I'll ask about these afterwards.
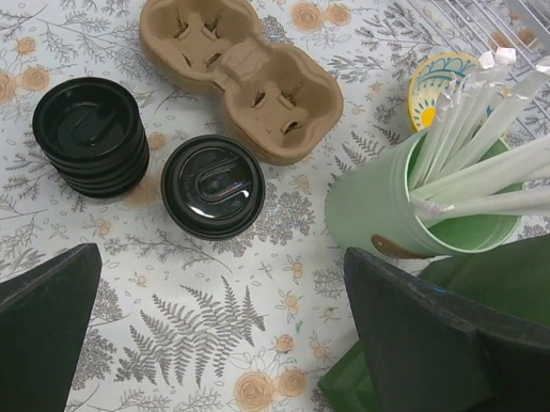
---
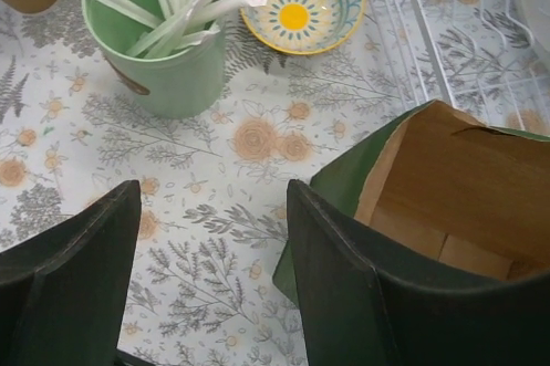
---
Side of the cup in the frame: left.
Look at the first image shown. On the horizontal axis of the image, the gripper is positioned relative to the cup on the left.
